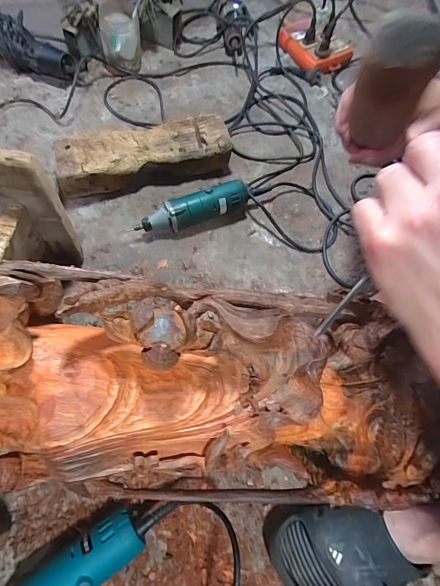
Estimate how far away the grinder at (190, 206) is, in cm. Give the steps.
Opposite edges: (132, 230), (248, 189)
True size: about 22.2 cm
Size in the image = sqrt((248 - 132)^2 + (230 - 189)^2) = 123 px
Focal length: about 330 px
Depth = focal length * true size / size in the image = 330 * 22.2 / 123 = 59.6 cm
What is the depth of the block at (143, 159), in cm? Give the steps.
Opposite edges: (56, 170), (231, 142)
True size: about 35.3 cm
Size in the image = sqrt((231 - 56)^2 + (170 - 142)^2) = 177 px
Depth = focal length * true size / size in the image = 330 * 35.3 / 177 = 65.8 cm
